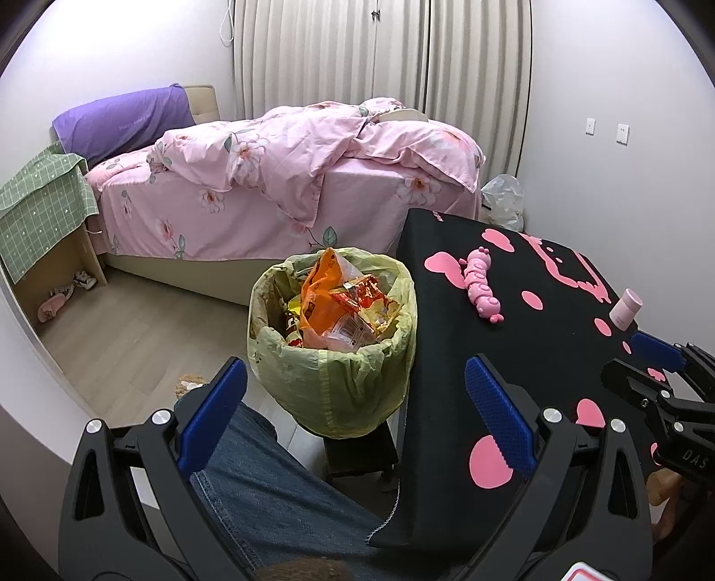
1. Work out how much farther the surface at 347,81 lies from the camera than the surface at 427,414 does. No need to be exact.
Close to 1.68 m.
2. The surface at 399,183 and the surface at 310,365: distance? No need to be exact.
Close to 0.49 m.
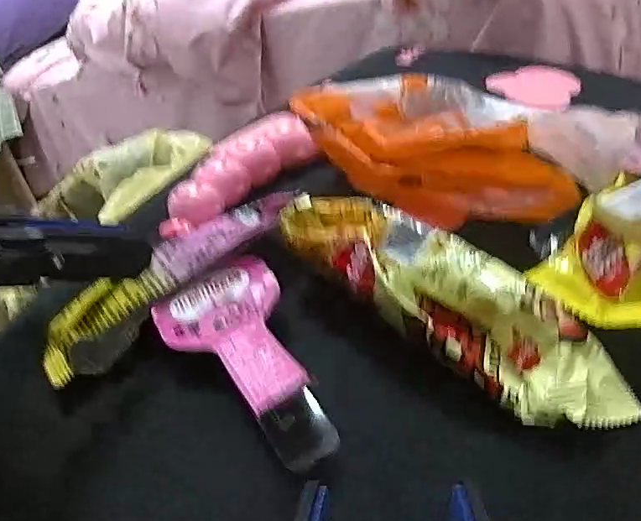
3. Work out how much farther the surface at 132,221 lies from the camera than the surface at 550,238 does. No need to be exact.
Close to 0.13 m.
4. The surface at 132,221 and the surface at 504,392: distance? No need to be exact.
Close to 0.25 m.
